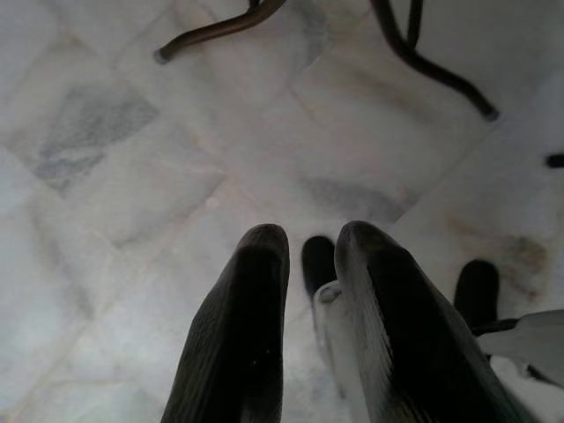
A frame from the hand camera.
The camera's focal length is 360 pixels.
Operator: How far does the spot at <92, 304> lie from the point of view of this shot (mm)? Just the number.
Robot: 675
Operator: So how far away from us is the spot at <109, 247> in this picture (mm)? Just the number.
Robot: 681
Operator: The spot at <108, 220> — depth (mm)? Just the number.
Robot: 684
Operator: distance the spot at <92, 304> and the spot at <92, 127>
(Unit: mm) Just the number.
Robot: 339
